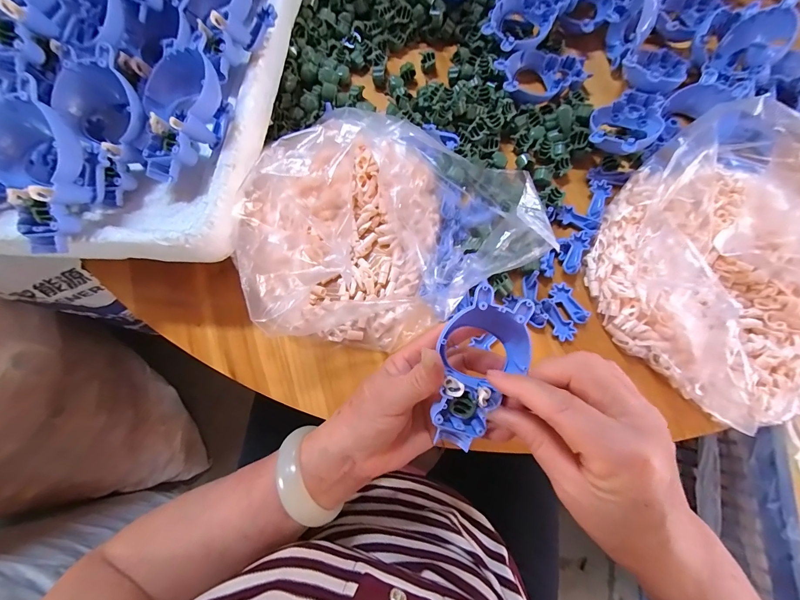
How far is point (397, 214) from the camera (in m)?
0.229
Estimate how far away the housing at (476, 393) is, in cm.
22.6
